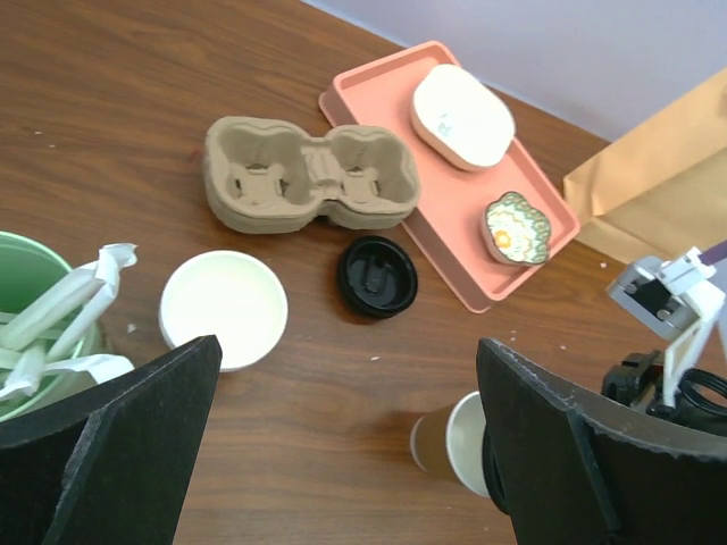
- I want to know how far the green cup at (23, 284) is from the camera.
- Roughly 27.0 centimeters.
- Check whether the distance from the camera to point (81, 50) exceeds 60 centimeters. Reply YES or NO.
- NO
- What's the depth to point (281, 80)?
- The camera is 54.2 centimeters from point (281, 80).
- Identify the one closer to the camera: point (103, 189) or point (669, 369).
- Point (669, 369) sits closer.
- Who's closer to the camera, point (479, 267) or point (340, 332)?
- Point (340, 332) is nearer the lens.
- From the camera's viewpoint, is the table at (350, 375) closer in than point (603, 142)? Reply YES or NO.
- YES
